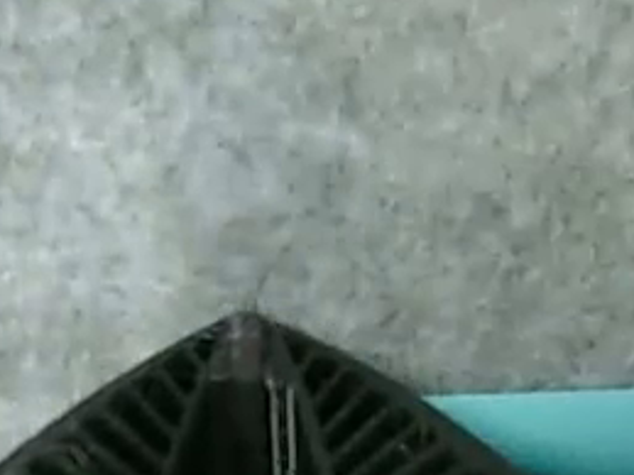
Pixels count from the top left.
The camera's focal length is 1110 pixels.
Query: What's the distance from my viewpoint to pixel [485, 407]? In metres, please. Roughly is fine. Reply in plain English.
Result: Pixel [485, 407] is at a depth of 0.13 m.
Query: In this picture, how far from the camera is pixel [380, 155]? In metres, please. Roughly is fine. Reply in plain English.
Result: From where the picture was taken, pixel [380, 155] is about 0.12 m away.
Query: Work out how far pixel [55, 64] is from the camera's viewpoint. In metres, please. Roughly is fine. Reply in plain English.
Result: Pixel [55, 64] has a depth from the camera of 0.12 m.
Query: Is the separation between pixel [378, 106] and the camera under 0.2 m? Reply YES or NO.
Result: YES.
Query: What is the Euclidean distance between pixel [314, 37] and pixel [221, 55]? In metres, please. Roughly is fine. Reply in plain English.
Result: A straight line from pixel [314, 37] to pixel [221, 55] would be 0.01 m long.
